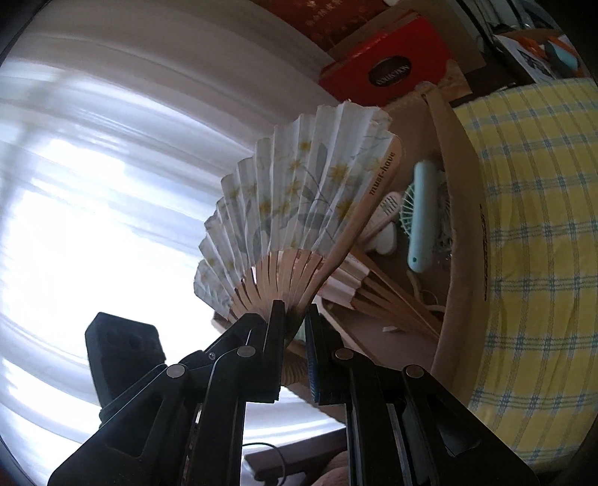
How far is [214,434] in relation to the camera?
4.3cm

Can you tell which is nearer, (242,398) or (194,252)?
(242,398)

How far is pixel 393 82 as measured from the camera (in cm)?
39.8

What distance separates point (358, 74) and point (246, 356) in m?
0.579

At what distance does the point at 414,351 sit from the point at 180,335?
0.411 metres

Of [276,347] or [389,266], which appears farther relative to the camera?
[389,266]

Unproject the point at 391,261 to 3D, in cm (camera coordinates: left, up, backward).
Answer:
(-10.9, -1.5, -24.0)

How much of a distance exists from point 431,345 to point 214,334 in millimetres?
403

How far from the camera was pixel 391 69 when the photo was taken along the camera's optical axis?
36.8cm

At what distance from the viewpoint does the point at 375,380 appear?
64mm

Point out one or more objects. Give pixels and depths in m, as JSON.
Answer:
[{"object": "small mint handheld fan", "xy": [422, 213], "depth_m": 0.174}]

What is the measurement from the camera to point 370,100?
18.66 inches

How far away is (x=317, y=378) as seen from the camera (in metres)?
0.072

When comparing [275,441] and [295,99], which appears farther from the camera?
[275,441]

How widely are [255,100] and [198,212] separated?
0.222 meters

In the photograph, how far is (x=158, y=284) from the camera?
37.4 centimetres

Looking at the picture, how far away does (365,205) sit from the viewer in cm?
11.2

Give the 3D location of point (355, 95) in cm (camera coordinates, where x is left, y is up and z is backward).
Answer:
(-15.5, 38.4, -46.9)
